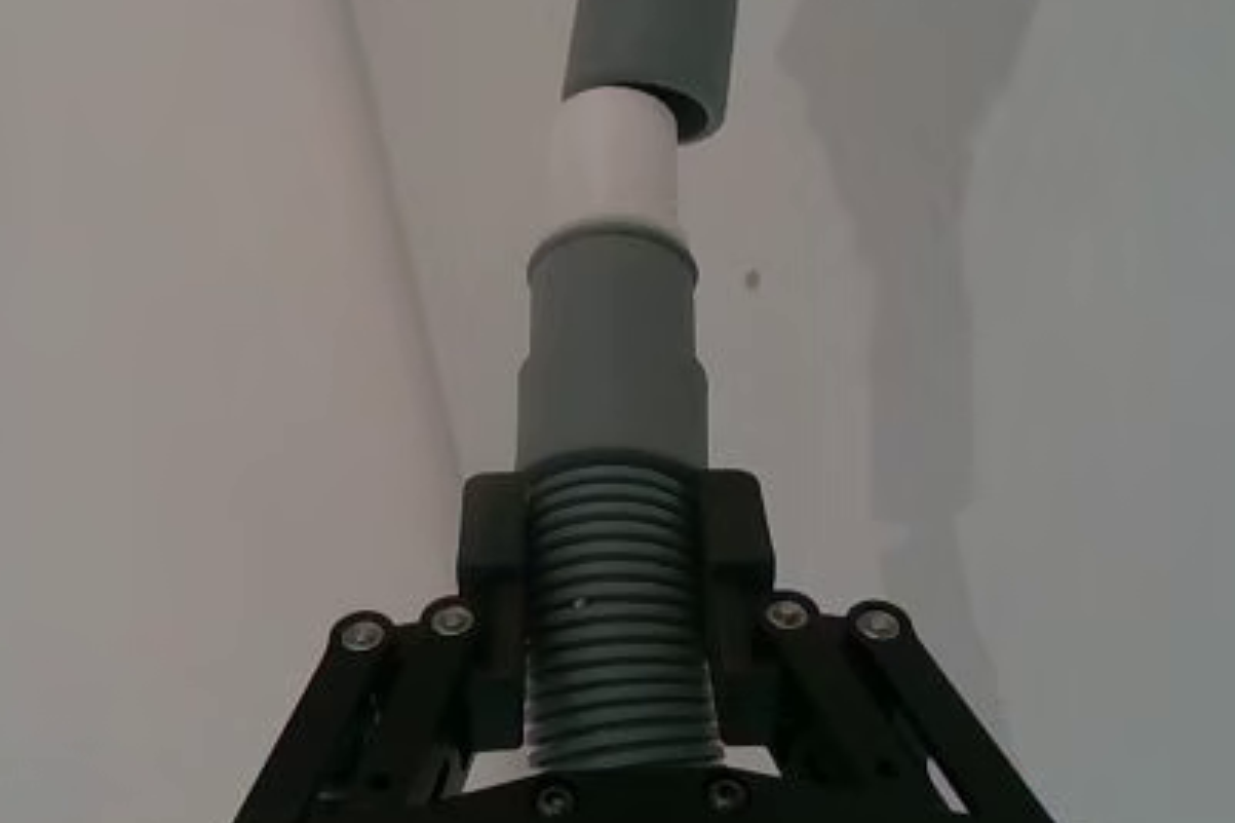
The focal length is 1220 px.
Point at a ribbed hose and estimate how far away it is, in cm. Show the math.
Pixel: (617, 673)
Endpoints: (533, 618), (696, 613)
Apparent size = √((696 - 533)² + (618 - 613)²) = 163 px
Real size ≈ 2.1 cm
Distance = focal length · real size / apparent size = 1220 · 2.1 / 163 = 15.7 cm
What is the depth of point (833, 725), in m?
0.139
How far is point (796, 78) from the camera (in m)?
0.314
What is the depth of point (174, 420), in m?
0.437
